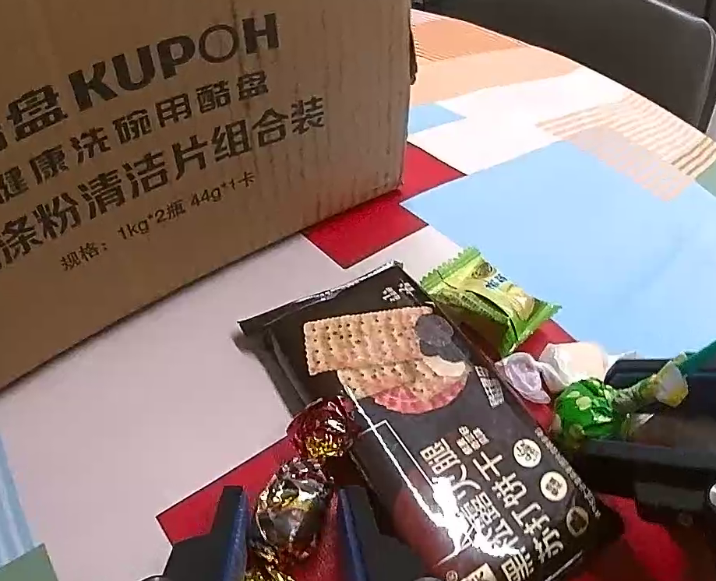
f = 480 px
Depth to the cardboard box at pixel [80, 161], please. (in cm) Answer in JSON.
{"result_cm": 11.8}
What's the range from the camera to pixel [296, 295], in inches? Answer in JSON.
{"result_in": 6.9}
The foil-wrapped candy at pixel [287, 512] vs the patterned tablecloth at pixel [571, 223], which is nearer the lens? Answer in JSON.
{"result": "foil-wrapped candy"}
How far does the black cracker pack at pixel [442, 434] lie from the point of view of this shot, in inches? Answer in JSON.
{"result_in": 4.7}
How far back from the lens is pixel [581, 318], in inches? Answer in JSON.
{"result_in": 6.8}
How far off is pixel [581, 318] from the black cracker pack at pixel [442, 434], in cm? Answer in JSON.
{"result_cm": 8.9}
